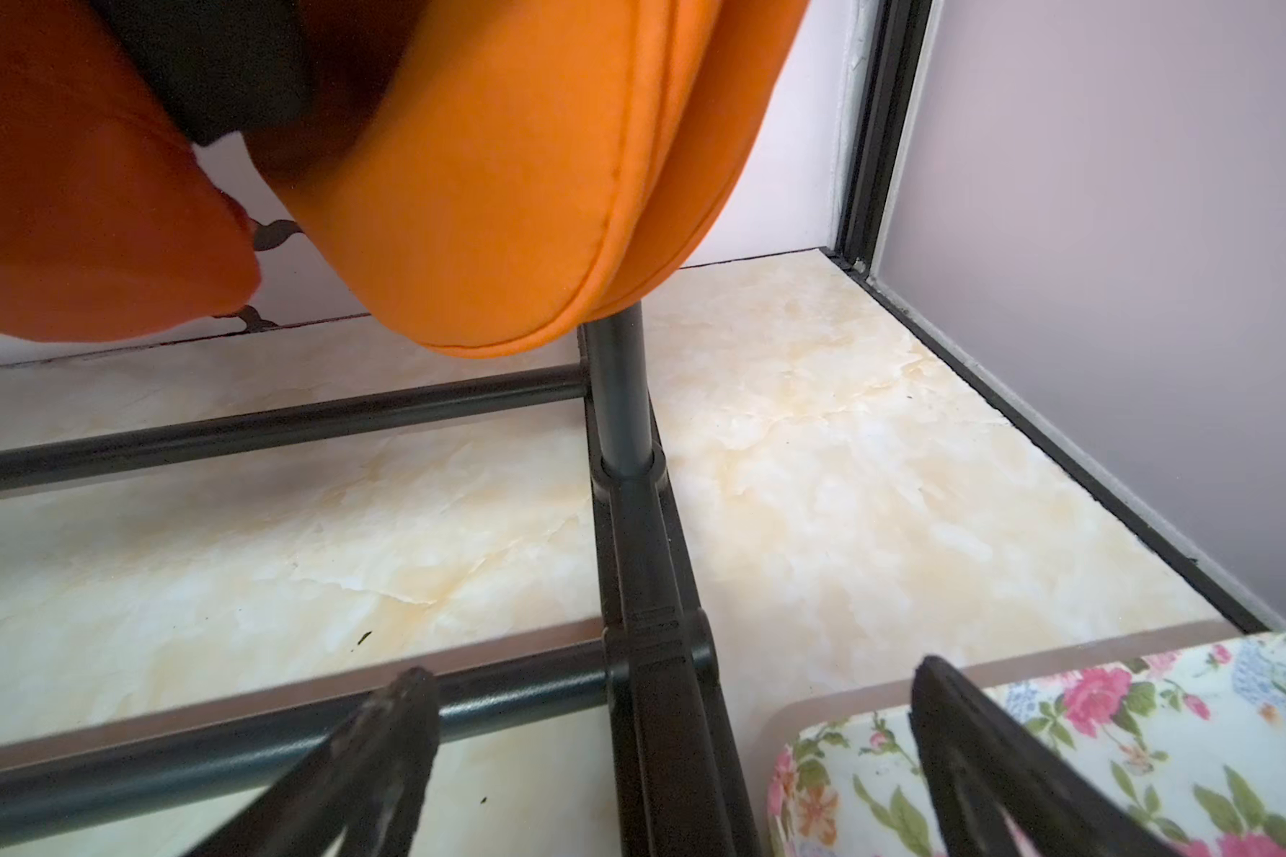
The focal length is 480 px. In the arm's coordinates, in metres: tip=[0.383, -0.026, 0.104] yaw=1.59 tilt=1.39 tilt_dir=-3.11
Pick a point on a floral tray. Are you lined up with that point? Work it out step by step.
Floral tray: pixel (1124, 748)
Going straight down, the gripper lands at: (704, 807)
Error right in the picture ~ 0.143 m
Error up in the picture ~ 0.024 m
Picture right, in the arm's axes = (cos(yaw), sin(yaw)) = (cos(1.59), sin(1.59)) = (-0.019, 1.000)
Picture up, in the arm's axes = (-sin(yaw), cos(yaw)) = (-1.000, -0.019)
Move = error right * picture right + error up * picture up = 0.143 * (-0.019, 1.000) + 0.024 * (-1.000, -0.019) = (-0.027, 0.143) m
Target = tip + move = (0.383, -0.026) + (-0.027, 0.143) = (0.356, 0.117) m
Length of the move = sqrt((-0.027)**2 + 0.143**2) = 0.146 m
Lined up (within 0.02 m)? 0.146 >= 0.02, so no
